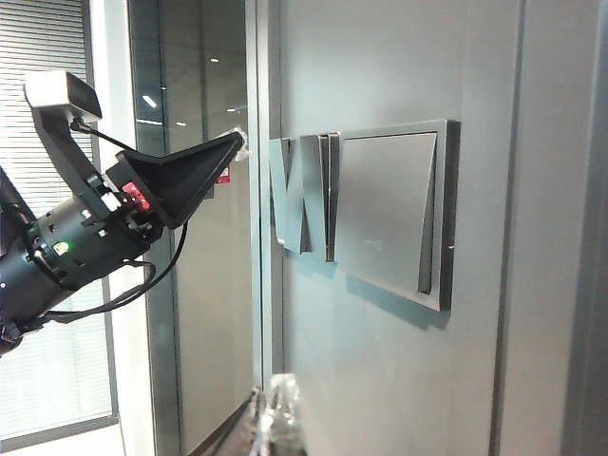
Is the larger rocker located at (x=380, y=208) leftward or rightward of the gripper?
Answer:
Right.
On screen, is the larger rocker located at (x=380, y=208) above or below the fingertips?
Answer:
Above.
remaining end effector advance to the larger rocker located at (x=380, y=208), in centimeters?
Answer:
14 cm.
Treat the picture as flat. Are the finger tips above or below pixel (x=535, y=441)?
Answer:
Above.
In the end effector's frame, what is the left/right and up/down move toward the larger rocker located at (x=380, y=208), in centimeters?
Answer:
4 cm to the right and 3 cm down.
